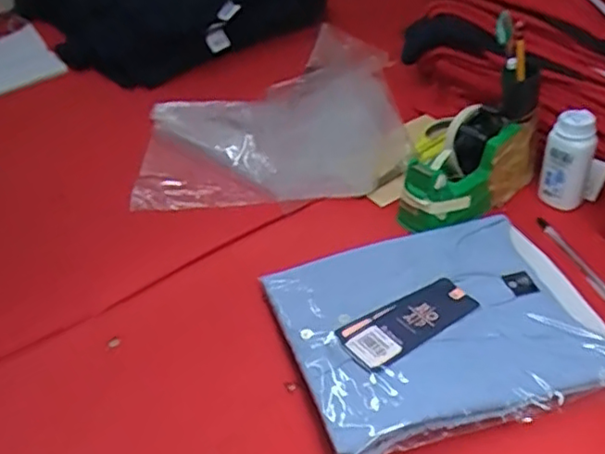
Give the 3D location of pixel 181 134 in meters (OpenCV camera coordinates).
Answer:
(-0.156, -0.118, 0.810)

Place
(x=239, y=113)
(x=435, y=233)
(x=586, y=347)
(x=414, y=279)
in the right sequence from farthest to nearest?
(x=239, y=113)
(x=435, y=233)
(x=414, y=279)
(x=586, y=347)

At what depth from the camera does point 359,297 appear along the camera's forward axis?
1.772 ft

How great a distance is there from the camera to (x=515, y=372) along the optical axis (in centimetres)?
47.8

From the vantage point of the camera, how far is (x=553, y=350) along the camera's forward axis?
497 millimetres

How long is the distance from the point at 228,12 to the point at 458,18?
13.56 inches

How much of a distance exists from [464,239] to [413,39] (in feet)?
1.133

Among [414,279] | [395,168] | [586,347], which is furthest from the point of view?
[395,168]

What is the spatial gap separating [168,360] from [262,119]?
32.6 centimetres

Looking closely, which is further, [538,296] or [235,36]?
[235,36]

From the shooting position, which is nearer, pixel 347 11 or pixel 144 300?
pixel 144 300

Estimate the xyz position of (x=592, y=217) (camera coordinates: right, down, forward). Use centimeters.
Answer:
(29.6, -1.0, 64.5)

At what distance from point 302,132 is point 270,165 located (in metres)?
0.068

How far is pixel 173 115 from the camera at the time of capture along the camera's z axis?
849mm

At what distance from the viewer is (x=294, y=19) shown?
1082 millimetres

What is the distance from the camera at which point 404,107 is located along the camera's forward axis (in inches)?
31.87

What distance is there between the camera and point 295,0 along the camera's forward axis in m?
1.062

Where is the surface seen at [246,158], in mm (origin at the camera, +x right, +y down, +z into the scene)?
(-65, -80, 737)

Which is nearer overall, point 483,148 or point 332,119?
point 483,148

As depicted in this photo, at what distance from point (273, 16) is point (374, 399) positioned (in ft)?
2.470

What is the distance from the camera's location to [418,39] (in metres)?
0.836

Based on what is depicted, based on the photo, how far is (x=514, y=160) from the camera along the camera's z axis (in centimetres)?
67.0

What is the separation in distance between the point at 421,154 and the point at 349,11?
0.327 meters
